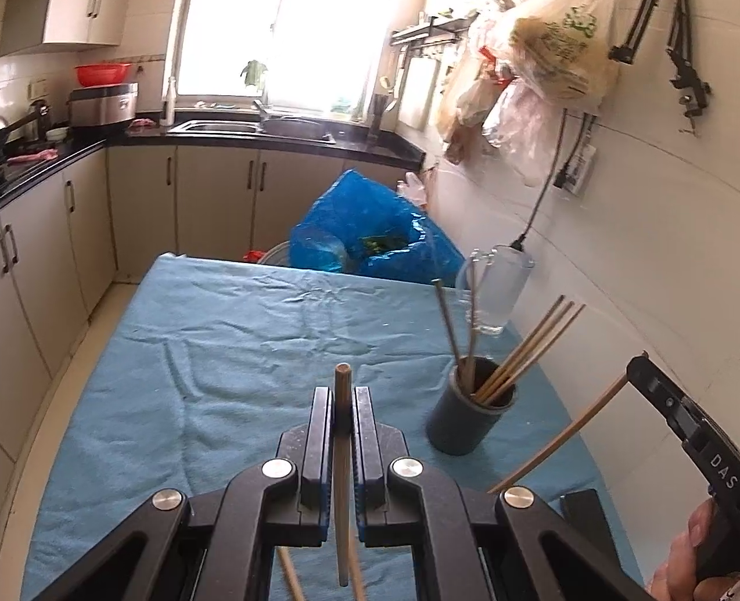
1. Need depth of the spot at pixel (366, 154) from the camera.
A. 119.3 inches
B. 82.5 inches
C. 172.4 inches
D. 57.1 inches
D.
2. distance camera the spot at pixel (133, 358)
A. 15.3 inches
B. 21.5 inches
A.
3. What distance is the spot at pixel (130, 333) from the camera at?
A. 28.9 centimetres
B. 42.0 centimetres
B.
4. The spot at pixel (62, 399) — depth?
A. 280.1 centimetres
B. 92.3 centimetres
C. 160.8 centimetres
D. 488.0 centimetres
B.
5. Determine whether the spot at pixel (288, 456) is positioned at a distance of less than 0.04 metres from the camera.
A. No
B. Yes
A.
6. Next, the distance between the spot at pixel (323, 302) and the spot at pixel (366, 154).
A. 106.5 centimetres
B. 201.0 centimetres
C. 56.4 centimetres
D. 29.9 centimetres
A.
